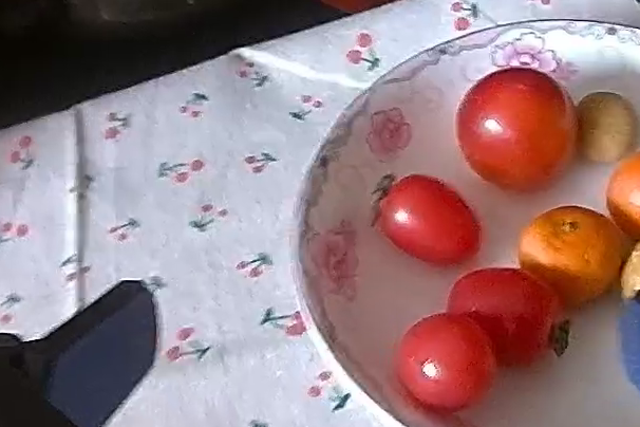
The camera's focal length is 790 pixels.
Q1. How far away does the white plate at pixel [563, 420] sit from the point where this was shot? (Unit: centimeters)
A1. 21.8 cm

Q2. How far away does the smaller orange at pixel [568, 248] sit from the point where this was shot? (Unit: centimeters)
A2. 23.7 cm

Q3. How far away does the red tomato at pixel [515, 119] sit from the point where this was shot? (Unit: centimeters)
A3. 26.4 cm

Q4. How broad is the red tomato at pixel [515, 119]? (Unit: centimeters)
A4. 4.2 cm

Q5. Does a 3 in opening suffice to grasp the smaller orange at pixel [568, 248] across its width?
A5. yes

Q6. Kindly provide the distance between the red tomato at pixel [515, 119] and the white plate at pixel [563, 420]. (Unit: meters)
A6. 0.100 m

